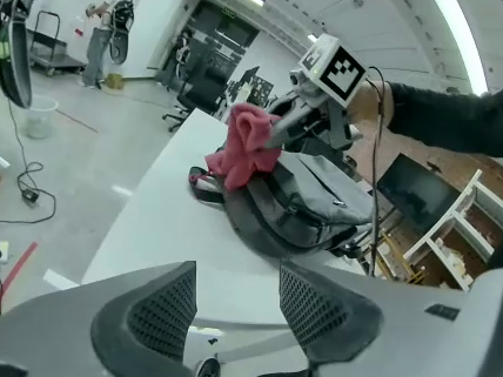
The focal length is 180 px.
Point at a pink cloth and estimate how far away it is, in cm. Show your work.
Position in the image: (243, 146)
Opposite edges: (225, 139), (274, 165)
Span in the image = sqrt((274 - 225)**2 + (165 - 139)**2) = 55 px
Physical span ~ 9.0 cm
Depth = focal length * physical span / span in the image = 180 * 9.0 / 55 = 29.5 cm
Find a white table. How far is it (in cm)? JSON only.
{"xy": [147, 229], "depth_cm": 19.4}
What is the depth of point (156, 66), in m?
3.994
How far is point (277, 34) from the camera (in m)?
3.895
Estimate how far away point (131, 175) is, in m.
1.312
